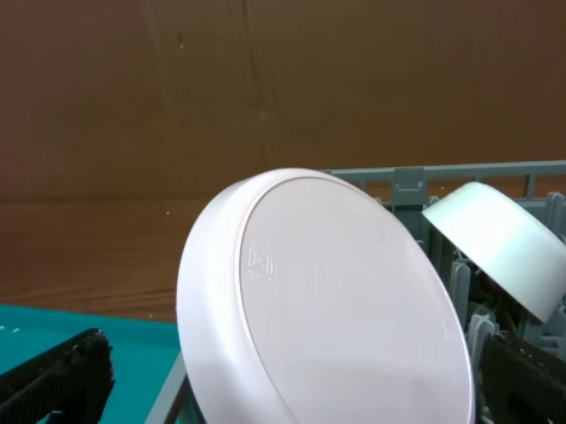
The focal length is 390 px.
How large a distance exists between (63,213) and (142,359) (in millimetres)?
427

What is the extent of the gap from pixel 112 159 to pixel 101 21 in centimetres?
21.5

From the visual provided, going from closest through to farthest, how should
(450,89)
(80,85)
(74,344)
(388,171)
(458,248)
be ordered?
(74,344)
(458,248)
(388,171)
(450,89)
(80,85)

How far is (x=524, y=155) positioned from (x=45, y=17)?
73.6 centimetres

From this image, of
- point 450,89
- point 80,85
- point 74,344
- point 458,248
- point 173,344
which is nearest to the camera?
point 74,344

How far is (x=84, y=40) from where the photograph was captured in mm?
588

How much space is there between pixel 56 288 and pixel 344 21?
0.495 m

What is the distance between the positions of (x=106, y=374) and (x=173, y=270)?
0.391 meters

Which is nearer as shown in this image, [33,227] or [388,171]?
[388,171]

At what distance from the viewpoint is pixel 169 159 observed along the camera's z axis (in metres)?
0.655

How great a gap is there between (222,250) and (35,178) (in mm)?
712

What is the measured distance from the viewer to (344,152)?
60.4 centimetres

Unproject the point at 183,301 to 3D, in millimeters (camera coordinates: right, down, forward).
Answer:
(-36, 32, 144)

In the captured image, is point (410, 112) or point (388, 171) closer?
point (388, 171)

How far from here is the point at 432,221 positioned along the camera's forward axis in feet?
0.953

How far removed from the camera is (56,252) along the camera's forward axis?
54.8 cm

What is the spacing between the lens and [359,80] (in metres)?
0.554

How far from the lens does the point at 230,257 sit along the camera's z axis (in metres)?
0.150

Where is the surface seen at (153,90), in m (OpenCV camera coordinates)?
(-0.198, -0.187, 0.605)

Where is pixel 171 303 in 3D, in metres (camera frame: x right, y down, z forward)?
(-0.116, 0.096, 0.417)

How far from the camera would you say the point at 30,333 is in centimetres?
39.4

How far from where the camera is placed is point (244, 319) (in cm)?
13.5

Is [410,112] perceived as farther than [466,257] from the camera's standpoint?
Yes
